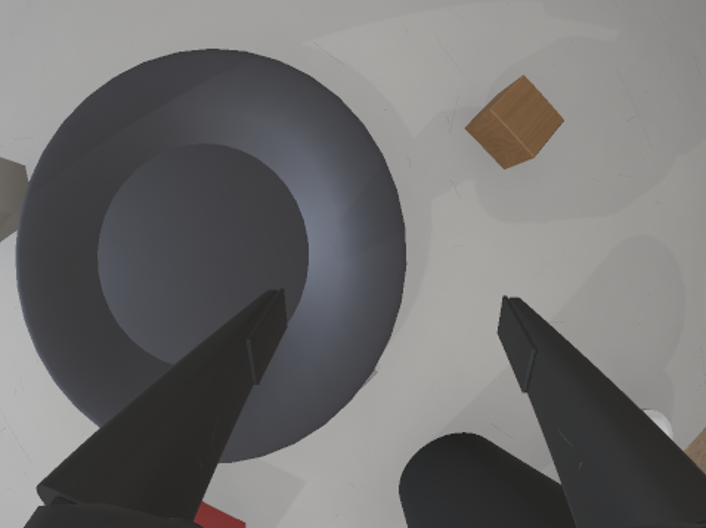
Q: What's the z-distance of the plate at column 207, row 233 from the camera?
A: 15.1cm
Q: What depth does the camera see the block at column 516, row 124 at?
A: 14.4cm
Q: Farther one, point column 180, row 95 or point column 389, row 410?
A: Point column 389, row 410
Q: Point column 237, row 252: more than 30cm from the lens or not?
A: No
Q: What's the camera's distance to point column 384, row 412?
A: 16.6cm
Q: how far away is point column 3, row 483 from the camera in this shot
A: 13.8cm
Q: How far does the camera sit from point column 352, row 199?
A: 14.9cm
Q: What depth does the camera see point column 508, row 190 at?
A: 17.2cm
